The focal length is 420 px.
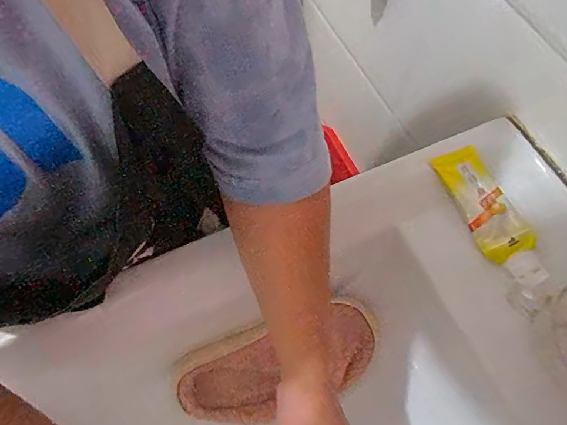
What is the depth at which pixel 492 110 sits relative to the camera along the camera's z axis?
1.752 feet

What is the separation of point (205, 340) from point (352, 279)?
0.181 meters

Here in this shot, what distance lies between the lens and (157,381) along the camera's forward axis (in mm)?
452

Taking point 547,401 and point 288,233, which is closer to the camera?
point 288,233

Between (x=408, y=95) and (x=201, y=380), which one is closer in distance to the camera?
(x=201, y=380)

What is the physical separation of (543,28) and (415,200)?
20.4 centimetres

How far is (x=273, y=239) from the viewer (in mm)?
332

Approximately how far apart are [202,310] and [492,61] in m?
0.443

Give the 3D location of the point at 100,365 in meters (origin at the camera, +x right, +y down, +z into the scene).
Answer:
(-0.190, 0.159, 0.437)

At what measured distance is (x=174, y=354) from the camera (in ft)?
1.518

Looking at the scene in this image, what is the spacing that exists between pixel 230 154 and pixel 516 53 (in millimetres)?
362

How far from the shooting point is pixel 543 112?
448 millimetres

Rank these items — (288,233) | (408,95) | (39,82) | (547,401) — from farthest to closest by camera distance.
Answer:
1. (408,95)
2. (547,401)
3. (288,233)
4. (39,82)

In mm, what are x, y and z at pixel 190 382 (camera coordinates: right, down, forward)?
(-102, 186, 458)

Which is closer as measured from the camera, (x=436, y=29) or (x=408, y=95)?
(x=436, y=29)

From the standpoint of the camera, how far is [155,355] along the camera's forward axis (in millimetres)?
458

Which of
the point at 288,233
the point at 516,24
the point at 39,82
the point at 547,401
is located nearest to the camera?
the point at 39,82

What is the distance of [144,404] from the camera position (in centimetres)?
43.9

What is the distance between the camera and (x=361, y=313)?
1.572 ft

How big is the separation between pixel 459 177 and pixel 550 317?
15.8cm

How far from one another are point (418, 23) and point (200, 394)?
56.0 cm

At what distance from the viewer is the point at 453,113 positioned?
613 mm

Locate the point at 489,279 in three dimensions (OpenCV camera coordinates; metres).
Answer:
(0.202, 0.065, 0.412)
